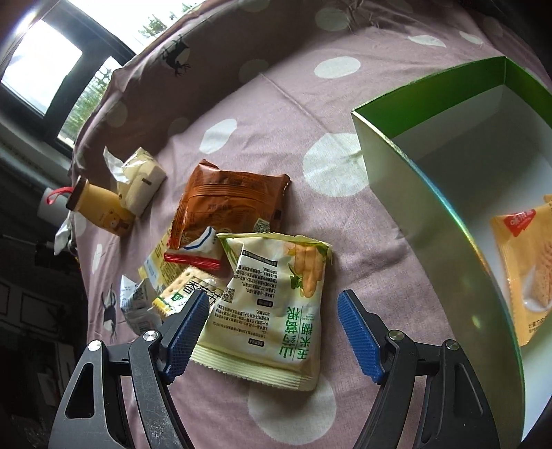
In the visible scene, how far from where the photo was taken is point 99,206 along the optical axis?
263mm

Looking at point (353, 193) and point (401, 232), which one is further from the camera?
point (353, 193)

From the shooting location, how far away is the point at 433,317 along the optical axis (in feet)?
0.307

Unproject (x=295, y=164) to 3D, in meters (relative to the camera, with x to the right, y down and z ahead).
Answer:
(0.019, -0.065, 0.186)

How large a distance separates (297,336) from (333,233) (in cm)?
7.4

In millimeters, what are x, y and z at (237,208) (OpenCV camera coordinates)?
(-24, -18, 136)

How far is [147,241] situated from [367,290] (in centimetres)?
28.1

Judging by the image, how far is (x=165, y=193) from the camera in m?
0.285

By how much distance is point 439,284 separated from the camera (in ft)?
0.285

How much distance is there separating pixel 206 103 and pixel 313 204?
35.7 cm

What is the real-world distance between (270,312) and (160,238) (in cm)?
20.4

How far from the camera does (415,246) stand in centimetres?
10.5

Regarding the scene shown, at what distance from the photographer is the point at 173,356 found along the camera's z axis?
6.6 centimetres

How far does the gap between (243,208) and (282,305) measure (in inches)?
2.60

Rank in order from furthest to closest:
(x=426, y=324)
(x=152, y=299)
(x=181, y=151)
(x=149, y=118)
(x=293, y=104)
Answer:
1. (x=149, y=118)
2. (x=181, y=151)
3. (x=293, y=104)
4. (x=152, y=299)
5. (x=426, y=324)

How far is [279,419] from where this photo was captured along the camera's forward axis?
11.0cm

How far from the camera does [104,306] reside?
275 mm

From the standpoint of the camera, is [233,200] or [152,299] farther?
[152,299]

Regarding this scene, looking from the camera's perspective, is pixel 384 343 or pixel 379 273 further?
pixel 379 273

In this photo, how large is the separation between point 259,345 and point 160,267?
6.58 inches

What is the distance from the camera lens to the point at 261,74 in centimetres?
30.1

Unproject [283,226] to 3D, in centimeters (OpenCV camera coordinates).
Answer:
(0.7, -0.8, 16.8)

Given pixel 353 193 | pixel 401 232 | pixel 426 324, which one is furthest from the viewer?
pixel 353 193
